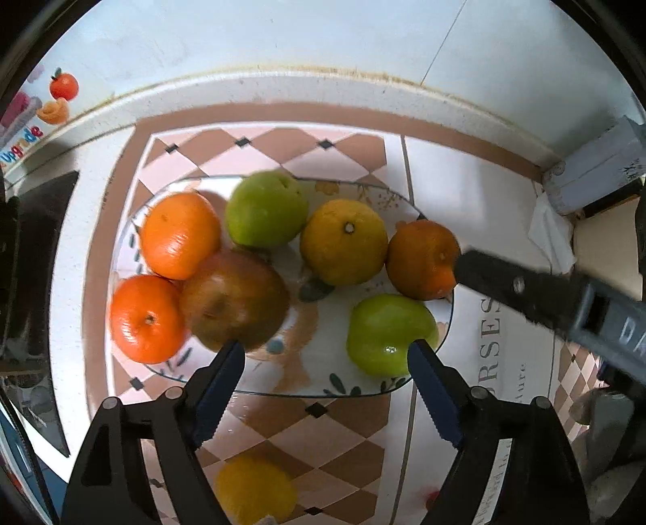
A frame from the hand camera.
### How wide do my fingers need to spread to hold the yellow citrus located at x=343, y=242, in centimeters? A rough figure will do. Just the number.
5

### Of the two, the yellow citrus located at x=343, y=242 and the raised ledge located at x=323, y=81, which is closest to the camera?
yellow citrus

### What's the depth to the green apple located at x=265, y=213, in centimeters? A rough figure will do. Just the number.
14

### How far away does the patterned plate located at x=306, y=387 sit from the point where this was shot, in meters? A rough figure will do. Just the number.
0.15

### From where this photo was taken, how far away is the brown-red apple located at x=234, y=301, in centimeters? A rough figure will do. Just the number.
12

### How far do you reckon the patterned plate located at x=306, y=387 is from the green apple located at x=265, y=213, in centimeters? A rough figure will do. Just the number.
11

